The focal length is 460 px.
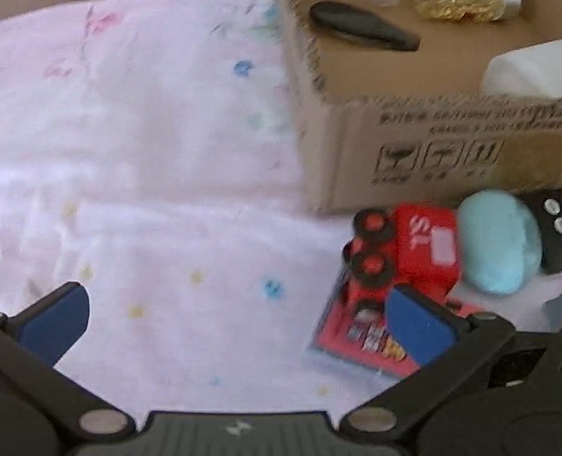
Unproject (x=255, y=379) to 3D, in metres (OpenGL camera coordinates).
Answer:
(-0.010, -0.065, -0.189)

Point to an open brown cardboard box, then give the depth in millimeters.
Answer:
(477, 129), 196 millimeters

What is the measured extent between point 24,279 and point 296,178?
156mm

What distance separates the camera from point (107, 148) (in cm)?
25.8

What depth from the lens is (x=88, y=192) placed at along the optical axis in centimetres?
23.8

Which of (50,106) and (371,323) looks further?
(50,106)

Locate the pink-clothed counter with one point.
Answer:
[96, 148]

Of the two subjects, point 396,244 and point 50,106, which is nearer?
point 396,244

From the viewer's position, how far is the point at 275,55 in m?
0.325

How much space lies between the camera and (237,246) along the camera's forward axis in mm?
226

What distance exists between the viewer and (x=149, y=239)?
8.83 inches

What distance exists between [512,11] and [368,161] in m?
0.258

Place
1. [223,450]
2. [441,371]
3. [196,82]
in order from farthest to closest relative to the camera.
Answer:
[196,82]
[441,371]
[223,450]

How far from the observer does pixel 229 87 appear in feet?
0.979

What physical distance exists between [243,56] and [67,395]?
0.300m

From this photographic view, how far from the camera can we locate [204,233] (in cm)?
22.9

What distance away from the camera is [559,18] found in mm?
311

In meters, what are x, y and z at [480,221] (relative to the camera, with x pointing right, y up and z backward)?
(0.101, 0.001, -0.217)

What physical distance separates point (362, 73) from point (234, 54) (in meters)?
0.099
